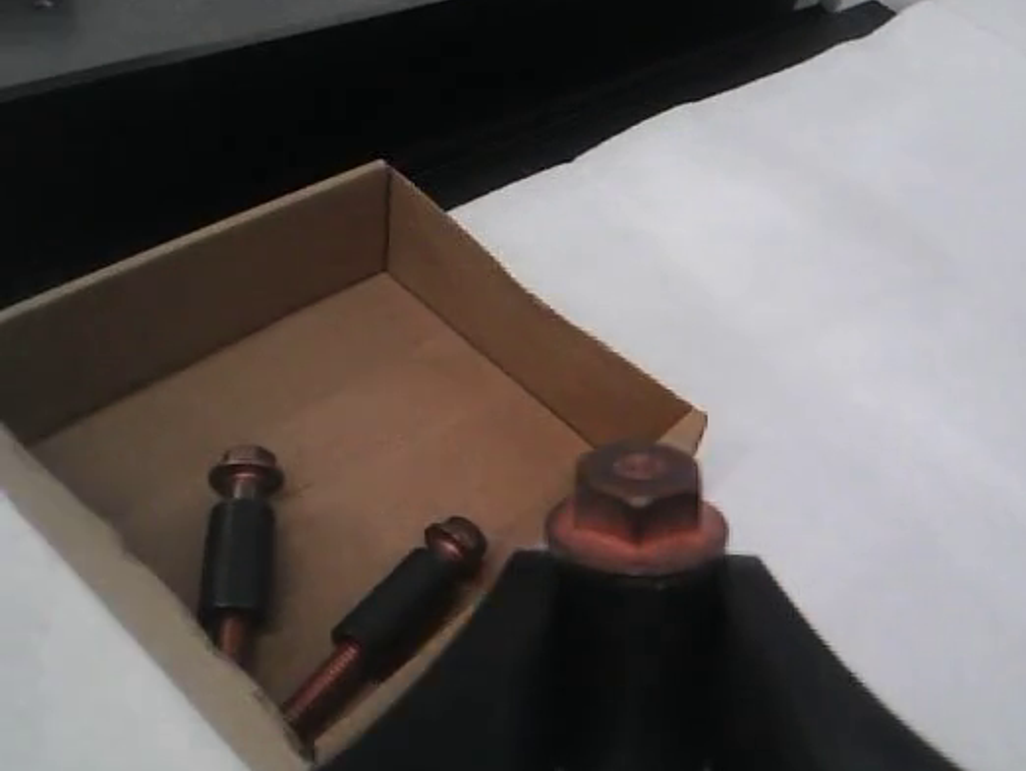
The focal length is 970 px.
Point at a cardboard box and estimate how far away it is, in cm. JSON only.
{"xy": [335, 325], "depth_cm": 35.0}
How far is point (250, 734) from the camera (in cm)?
22.6
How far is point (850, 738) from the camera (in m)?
0.077
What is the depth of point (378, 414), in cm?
33.0
